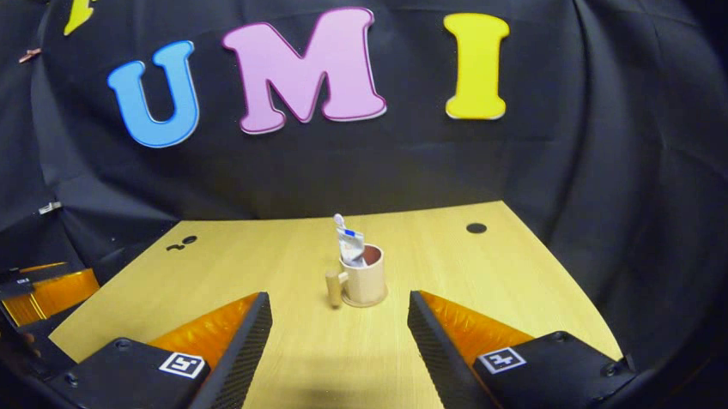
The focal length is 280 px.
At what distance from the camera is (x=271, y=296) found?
1.688 feet

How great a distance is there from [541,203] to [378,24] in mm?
727

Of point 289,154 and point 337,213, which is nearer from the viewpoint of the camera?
point 289,154

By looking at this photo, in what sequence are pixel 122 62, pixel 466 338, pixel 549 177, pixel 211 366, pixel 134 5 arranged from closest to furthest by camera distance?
pixel 211 366, pixel 466 338, pixel 134 5, pixel 122 62, pixel 549 177

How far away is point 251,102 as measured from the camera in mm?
572

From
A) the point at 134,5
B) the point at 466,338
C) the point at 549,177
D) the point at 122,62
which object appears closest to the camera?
the point at 466,338

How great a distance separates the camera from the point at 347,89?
1.887ft

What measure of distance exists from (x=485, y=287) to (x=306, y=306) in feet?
1.12

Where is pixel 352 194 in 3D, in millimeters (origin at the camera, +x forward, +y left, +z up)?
(750, 31, 31)

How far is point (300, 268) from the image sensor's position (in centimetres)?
60.0

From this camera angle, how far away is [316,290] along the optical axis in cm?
53.0

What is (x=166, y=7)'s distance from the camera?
379mm

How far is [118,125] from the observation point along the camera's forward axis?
1.799 ft

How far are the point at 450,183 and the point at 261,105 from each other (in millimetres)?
539

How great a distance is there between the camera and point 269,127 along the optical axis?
613 mm

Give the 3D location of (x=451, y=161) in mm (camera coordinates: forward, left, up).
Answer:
(694, -231, 122)

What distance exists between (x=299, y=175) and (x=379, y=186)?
0.703 ft

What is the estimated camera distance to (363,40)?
20.02 inches

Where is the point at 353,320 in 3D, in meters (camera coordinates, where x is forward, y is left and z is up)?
(0.451, 0.013, -0.233)

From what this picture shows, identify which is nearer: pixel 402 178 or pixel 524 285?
pixel 524 285

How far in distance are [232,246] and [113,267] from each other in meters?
0.62

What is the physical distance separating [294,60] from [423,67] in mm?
297

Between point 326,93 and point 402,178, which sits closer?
point 326,93
